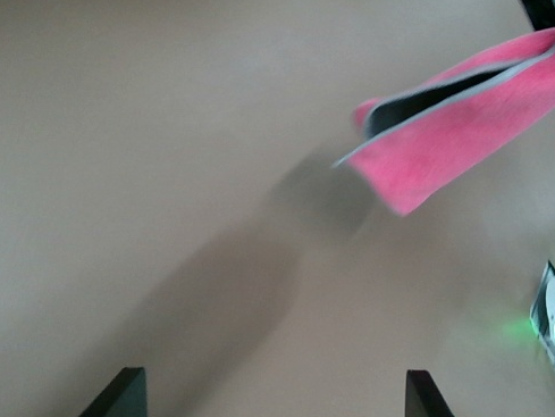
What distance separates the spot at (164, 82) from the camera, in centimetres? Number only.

48.8

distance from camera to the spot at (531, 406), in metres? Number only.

0.786

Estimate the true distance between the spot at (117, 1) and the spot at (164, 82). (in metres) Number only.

0.095

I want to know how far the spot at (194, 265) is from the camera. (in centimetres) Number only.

46.2

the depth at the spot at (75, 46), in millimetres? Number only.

440

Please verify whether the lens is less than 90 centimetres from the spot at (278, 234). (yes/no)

yes

